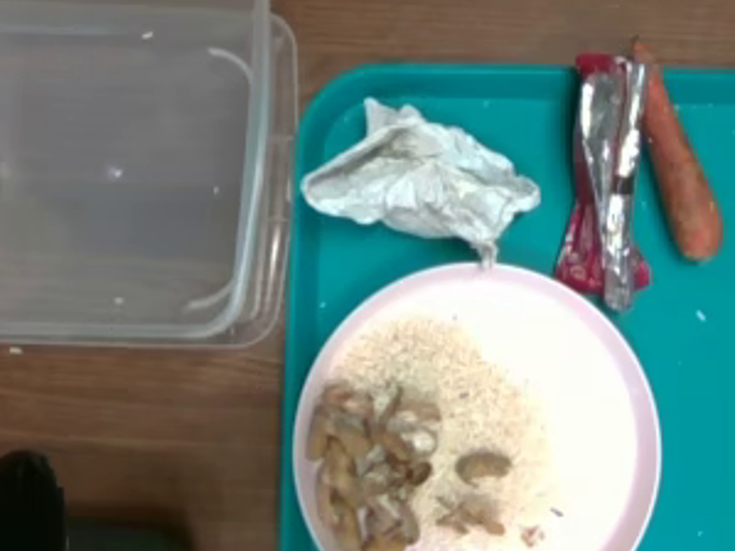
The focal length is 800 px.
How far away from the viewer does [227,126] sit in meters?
0.453

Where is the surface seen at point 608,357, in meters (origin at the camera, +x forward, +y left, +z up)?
(0.414, -0.127, -0.043)

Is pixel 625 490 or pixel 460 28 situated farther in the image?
pixel 460 28

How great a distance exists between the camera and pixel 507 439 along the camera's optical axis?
41.9 cm

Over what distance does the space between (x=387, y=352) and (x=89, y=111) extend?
21.5cm

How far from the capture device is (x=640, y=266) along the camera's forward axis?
1.389ft

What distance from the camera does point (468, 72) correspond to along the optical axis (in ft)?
1.433

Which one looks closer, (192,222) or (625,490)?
(625,490)

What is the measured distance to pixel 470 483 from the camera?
1.363ft

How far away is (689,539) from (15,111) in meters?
0.435

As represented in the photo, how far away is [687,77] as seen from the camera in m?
0.432

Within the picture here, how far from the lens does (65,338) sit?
1.340ft

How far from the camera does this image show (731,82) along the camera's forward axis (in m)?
0.430

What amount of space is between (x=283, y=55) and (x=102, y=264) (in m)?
0.153

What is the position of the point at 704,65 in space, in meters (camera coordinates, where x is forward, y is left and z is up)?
(0.447, -0.199, 0.124)

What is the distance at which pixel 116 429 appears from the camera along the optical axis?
44.2cm

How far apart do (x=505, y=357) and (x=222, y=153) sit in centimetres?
19.2

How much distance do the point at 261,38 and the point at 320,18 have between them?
0.398ft

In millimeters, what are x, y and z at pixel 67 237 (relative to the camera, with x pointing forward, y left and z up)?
(452, 162, 22)

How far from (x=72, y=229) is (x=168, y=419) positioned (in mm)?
116

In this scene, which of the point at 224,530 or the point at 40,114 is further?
the point at 40,114
